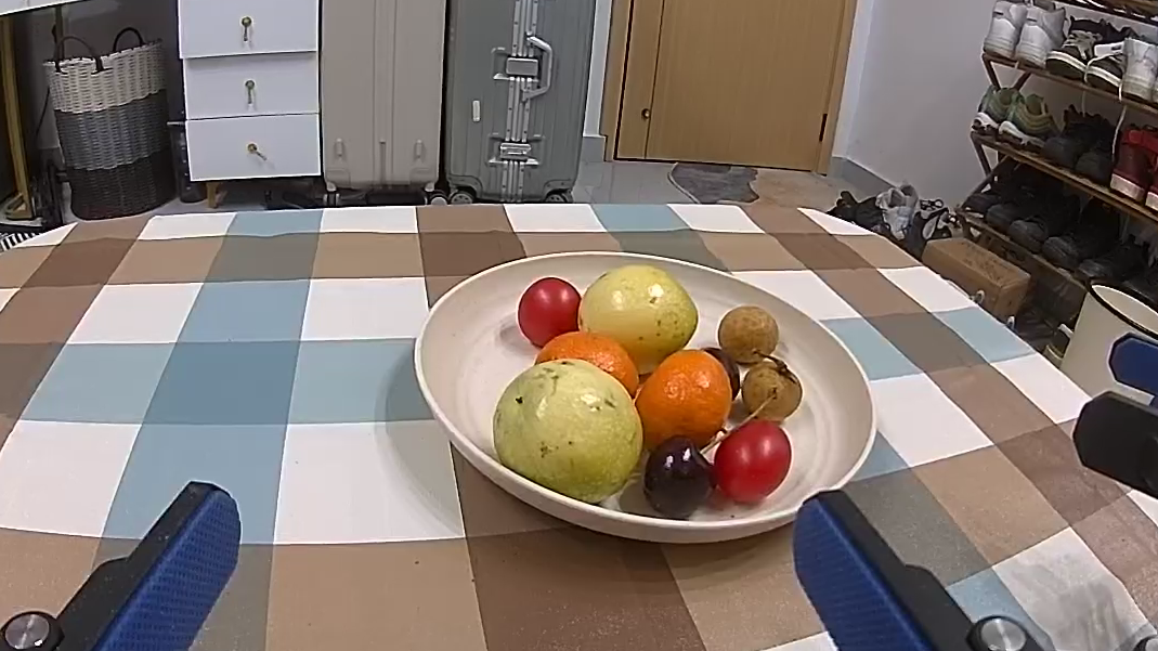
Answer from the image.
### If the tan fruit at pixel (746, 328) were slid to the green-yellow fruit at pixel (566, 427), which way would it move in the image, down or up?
Down.

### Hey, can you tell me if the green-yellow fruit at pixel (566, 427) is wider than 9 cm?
No.

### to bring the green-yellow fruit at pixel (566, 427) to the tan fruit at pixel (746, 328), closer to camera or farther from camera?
Farther.

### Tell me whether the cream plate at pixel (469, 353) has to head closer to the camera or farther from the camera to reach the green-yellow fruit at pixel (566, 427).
Closer.

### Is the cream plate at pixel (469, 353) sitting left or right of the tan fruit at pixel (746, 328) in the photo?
Left.

